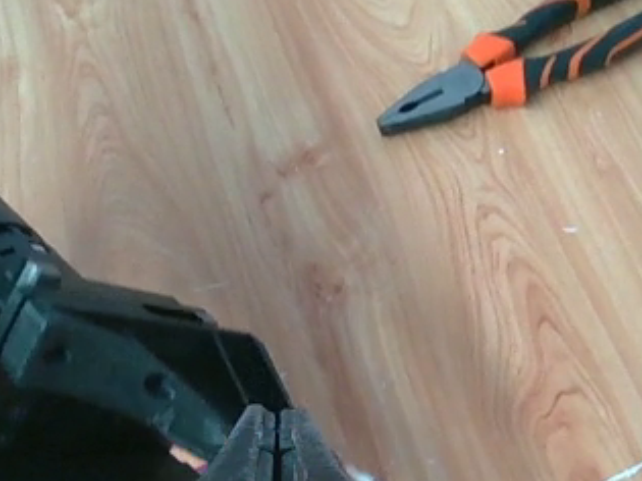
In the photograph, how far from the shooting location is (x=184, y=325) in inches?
9.91

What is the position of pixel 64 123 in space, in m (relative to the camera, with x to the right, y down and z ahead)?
(-0.173, -0.078, 0.536)

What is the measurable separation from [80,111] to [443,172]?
24.8 cm

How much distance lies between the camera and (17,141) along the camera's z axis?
53.4cm

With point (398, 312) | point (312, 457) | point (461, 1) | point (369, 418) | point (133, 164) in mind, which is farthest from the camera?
point (461, 1)

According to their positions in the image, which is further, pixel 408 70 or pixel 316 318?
pixel 408 70

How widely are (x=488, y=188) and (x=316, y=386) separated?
15.1cm

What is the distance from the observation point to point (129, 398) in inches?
8.86

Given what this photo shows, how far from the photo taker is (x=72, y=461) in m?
0.24

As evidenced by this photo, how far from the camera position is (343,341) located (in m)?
0.42

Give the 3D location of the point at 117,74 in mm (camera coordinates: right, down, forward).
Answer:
(-141, -114, 554)

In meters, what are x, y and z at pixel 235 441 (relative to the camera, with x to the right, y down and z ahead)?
(-0.013, 0.031, 0.119)

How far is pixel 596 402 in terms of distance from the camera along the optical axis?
0.39 meters

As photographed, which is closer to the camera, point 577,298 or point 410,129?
point 577,298

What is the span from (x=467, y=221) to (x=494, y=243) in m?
0.02

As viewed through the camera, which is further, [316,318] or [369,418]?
[316,318]

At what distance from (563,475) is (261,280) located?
0.624ft

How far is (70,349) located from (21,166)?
1.130 ft

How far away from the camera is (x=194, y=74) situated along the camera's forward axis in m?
0.54

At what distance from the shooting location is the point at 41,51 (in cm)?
57.7

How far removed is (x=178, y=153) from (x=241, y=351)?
0.26 metres

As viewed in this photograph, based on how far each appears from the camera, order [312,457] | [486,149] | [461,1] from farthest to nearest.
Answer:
[461,1]
[486,149]
[312,457]

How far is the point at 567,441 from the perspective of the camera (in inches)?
14.91
